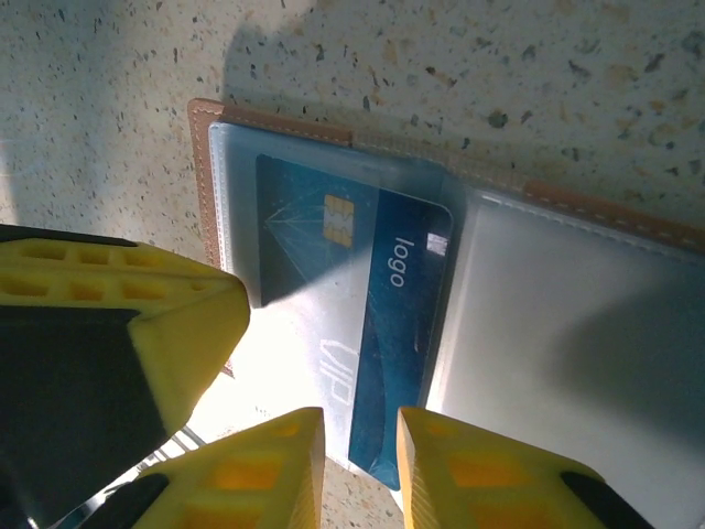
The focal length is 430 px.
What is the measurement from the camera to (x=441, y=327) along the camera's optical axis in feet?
0.320

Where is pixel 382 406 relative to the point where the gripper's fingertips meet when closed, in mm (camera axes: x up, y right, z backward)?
(-2, 6, -23)

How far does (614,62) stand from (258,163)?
0.079 m

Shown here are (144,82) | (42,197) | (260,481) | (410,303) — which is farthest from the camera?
(42,197)

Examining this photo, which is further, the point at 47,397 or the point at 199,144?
the point at 199,144

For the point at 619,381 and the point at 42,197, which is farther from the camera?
the point at 42,197

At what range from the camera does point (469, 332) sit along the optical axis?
9.4 centimetres

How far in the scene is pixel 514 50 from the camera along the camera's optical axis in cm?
7.7

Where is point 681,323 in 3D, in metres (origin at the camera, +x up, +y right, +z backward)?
(-0.009, 0.055, -0.072)

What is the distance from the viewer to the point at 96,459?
3.85 inches

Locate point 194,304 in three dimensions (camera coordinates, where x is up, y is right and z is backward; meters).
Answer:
(-0.009, -0.039, -0.104)

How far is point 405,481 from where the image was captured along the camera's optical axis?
0.268 ft

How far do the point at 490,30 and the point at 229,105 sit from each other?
7.8 cm

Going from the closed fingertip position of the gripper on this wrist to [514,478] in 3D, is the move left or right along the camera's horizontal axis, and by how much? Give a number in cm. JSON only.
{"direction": "right", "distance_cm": 2.3}

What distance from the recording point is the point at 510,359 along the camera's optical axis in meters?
0.091

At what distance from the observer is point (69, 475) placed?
0.315ft

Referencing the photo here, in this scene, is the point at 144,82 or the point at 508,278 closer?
the point at 508,278

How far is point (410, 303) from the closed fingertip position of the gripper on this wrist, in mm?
30

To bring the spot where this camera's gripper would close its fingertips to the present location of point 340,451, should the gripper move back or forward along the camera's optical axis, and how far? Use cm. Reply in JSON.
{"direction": "forward", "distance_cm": 4.3}

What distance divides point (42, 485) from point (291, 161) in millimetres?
91

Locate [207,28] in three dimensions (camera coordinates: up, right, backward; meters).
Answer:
(0.068, -0.041, -0.121)

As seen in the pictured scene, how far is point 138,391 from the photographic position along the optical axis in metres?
0.097

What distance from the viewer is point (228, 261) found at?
5.42 inches

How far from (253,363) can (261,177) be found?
0.069m

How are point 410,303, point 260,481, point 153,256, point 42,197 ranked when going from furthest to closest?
point 42,197, point 153,256, point 410,303, point 260,481

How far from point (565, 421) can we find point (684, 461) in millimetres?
20

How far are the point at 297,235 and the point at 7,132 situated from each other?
0.239m
